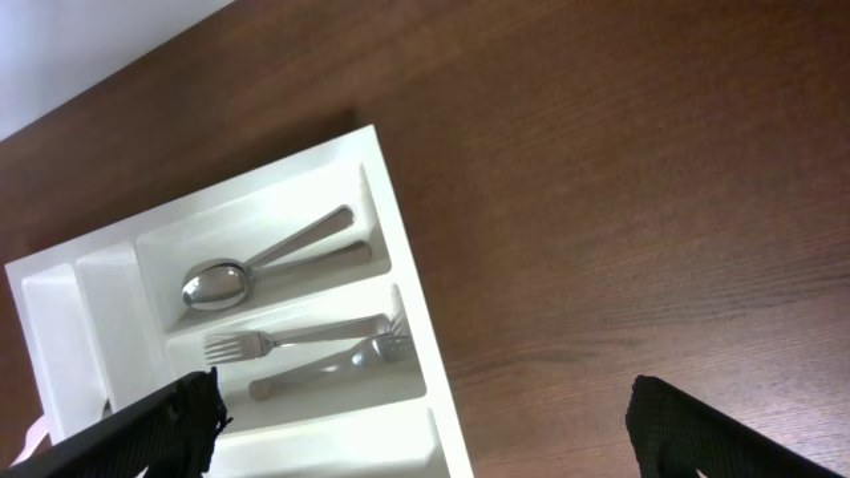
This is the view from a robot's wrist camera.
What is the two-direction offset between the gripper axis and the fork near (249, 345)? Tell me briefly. It's 172 millimeters left and 202 millimeters down.
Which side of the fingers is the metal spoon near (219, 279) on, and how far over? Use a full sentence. The TCP must translate sideways to align with the metal spoon near (219, 279), by 197 millimeters left.
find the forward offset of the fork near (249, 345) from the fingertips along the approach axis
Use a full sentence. The fork near (249, 345) lies ahead of the gripper tips, along the gripper axis, by 268 millimeters.
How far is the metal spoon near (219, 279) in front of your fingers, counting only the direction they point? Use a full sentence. Looking down the gripper's axis, the fingertips are behind the metal spoon near (219, 279) by 289 millimeters.
